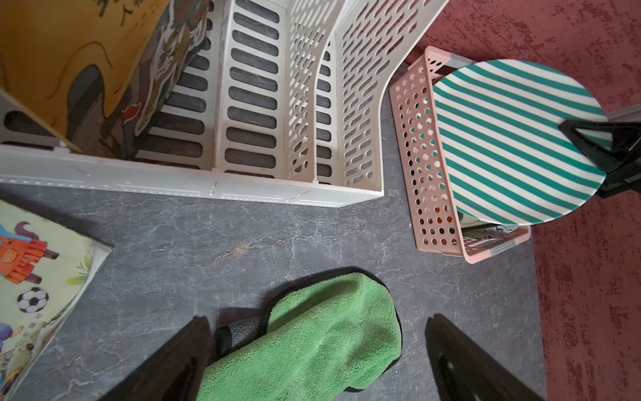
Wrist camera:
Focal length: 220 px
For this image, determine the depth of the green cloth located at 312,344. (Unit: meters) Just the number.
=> 0.244
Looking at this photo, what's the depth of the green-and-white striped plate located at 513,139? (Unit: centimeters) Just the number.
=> 34.4
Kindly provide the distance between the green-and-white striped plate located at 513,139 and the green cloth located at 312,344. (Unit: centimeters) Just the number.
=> 39.8
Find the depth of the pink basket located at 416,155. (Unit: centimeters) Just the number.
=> 35.7
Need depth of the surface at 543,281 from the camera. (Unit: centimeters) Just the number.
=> 59.4
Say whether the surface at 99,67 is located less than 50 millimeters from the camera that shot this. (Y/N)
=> N
